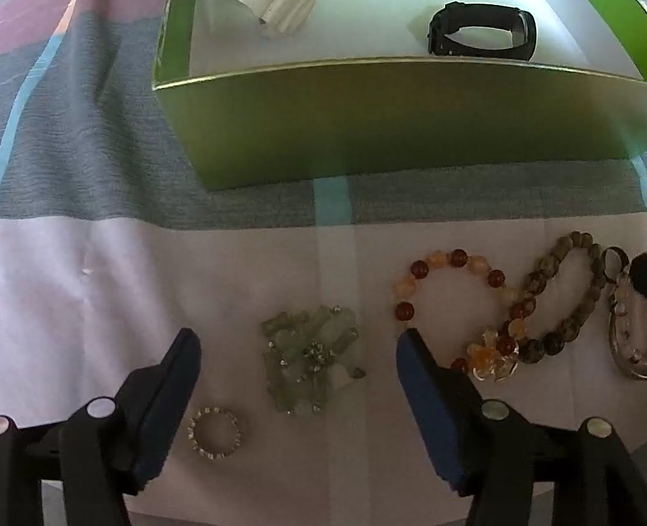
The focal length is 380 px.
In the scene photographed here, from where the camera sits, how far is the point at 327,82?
0.347ft

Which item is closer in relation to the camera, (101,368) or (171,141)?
(101,368)

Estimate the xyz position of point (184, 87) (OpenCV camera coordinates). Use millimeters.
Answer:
(-40, -51, 97)

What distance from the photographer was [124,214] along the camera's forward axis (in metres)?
0.157

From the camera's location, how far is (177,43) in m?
0.117

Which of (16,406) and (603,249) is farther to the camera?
(603,249)

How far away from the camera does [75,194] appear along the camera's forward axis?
0.159 meters

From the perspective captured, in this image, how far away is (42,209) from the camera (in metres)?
0.156

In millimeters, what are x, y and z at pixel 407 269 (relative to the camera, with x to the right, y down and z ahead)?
(35, 3, 157)

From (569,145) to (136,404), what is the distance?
0.212m

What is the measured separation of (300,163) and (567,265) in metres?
0.138

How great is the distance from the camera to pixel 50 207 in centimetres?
15.7

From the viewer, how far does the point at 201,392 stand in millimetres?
140

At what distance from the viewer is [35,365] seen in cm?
13.5

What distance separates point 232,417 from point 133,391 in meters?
0.066

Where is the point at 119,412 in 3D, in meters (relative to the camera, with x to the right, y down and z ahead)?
(-0.043, 0.033, 0.070)

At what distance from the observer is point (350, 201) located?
0.165 metres

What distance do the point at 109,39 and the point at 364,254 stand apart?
21.3cm

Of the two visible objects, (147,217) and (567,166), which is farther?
(567,166)

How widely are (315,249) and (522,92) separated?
10.5cm

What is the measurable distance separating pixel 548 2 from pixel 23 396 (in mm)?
443
